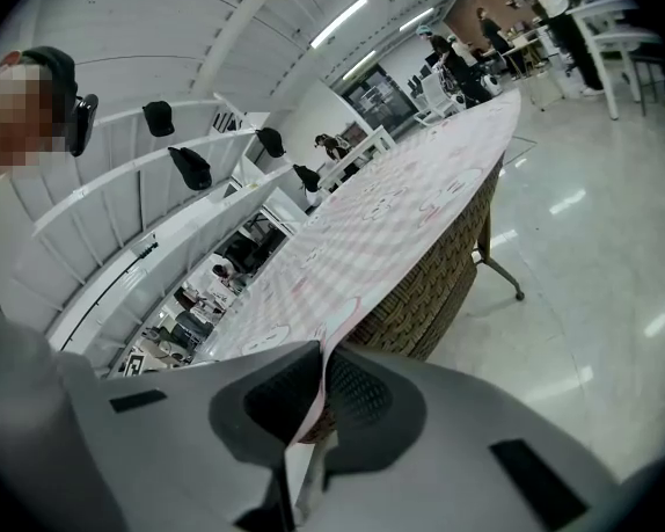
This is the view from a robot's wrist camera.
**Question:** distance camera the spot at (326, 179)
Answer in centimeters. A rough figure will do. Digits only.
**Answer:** 134

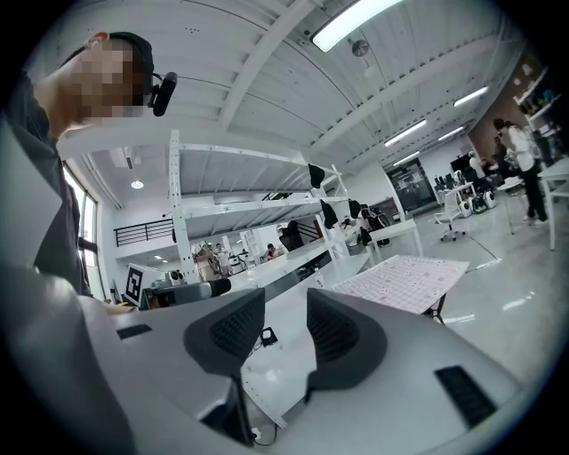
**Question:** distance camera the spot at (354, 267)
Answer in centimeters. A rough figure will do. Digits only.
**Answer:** 137

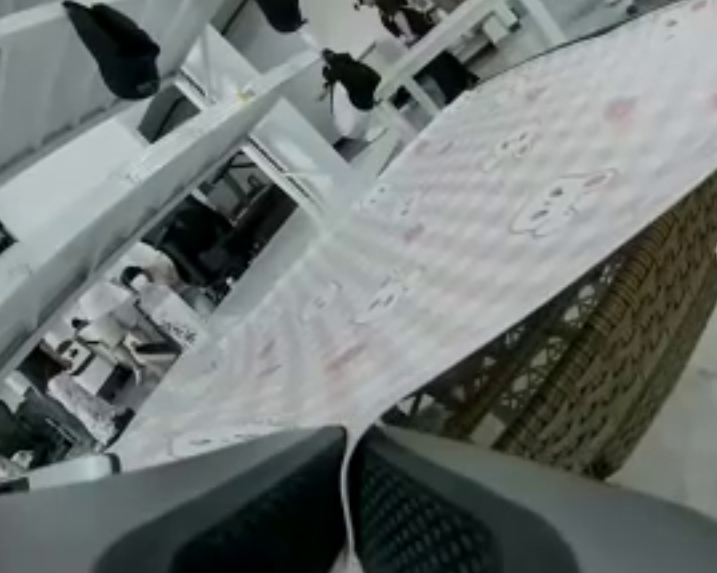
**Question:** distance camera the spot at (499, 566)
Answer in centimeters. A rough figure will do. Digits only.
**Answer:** 6

